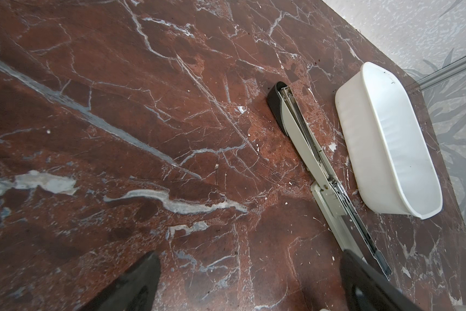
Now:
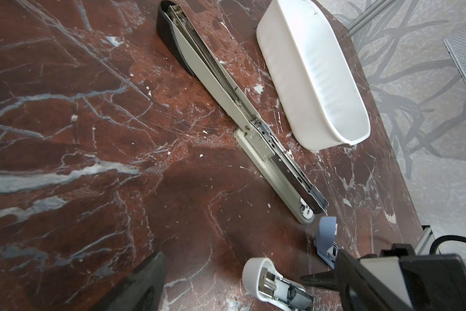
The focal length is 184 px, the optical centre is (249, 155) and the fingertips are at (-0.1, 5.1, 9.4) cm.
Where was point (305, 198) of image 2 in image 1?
[368, 260]
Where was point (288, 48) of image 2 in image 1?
[367, 118]
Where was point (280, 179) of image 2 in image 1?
[345, 235]
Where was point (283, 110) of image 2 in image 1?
[353, 169]
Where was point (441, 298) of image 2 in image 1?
out of view
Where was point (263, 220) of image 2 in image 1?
[327, 271]
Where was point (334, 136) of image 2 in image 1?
[404, 206]
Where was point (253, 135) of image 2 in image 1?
[329, 193]
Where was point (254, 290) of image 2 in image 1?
out of view
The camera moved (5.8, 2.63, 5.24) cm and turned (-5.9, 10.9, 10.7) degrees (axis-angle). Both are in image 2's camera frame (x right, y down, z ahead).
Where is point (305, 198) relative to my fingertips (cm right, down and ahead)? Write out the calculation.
Same point in image 1: (368, 260)
Lens distortion: small
Without the rotation = (368, 260) rotated by (5.9, -10.9, -10.7) degrees = (332, 210)
Shift in x = 332 - 305 = 27 px
Pixels from centre = 332 - 249 = 83 px
Depth = (focal length · move right - pixels from centre · move ahead) / shift = (184 · 5.8 - 83 · 5.24) / 27 = (1067.2 - 434.92) / 27 = 632.28 / 27 = 23.4 cm
Right of the camera ≈ 7.3 cm
Down from the camera ≈ 5.1 cm
From the fingertips = (right, down, depth) - fingertips = (7.3, 5.1, 23.4) - (-0.1, 5.1, 9.4) = (7.4, 0.0, 14.0) cm
If I closed now, would that point be between the fingertips? no
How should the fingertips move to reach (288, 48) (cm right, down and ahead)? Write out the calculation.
Same point in image 1: (367, 118)
Lens distortion: small, but non-square pixels can throw off triangulation
Depth ≈ 25.1 cm
Right of the camera ≈ 5.3 cm
Down from the camera ≈ -13.8 cm
From the fingertips = (right, down, depth) - fingertips = (5.3, -13.8, 25.1) - (-0.1, 5.1, 9.4) = (5.4, -18.9, 15.7) cm
If I closed now, would that point be between the fingertips? no
